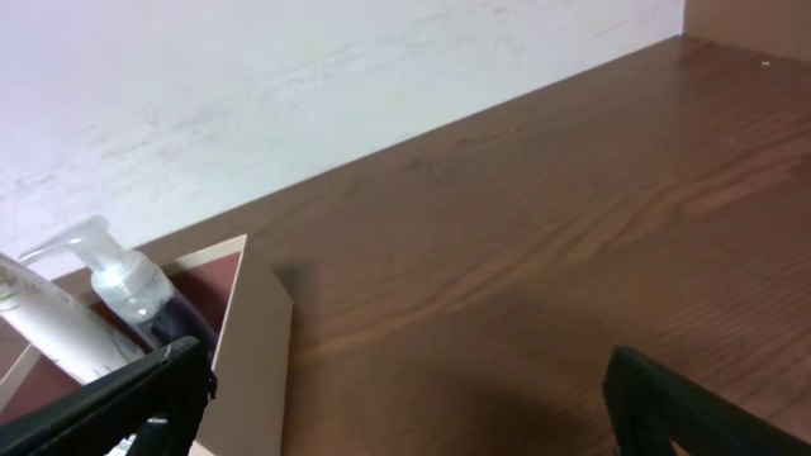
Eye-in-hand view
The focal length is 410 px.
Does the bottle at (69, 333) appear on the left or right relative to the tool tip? That's left.
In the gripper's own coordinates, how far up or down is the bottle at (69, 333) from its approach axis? You'd move 5.3 inches down.
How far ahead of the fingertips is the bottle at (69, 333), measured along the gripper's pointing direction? 7.0 inches or so.
